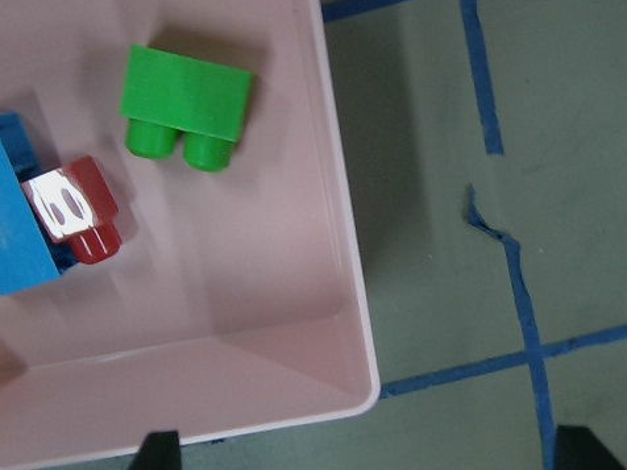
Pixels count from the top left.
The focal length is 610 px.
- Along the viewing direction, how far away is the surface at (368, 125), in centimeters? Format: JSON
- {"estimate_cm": 38}
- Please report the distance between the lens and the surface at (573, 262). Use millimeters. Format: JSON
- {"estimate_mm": 405}
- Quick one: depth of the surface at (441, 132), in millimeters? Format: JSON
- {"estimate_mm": 383}
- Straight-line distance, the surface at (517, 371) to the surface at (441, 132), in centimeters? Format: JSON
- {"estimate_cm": 18}
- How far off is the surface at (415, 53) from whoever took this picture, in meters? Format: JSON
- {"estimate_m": 0.37}
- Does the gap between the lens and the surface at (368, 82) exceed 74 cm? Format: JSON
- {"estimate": false}
